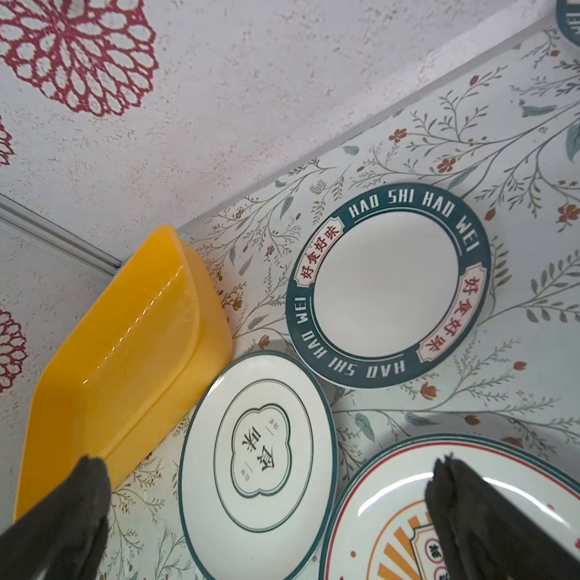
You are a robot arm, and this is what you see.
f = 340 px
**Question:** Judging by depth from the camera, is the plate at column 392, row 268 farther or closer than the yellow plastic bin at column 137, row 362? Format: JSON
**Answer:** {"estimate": "closer"}

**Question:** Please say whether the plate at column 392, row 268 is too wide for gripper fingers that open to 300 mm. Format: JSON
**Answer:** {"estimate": false}

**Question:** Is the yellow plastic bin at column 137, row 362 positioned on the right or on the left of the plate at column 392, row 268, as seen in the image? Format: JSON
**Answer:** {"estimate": "left"}

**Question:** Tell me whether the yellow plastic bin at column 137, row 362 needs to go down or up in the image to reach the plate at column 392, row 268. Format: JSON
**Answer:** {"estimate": "up"}

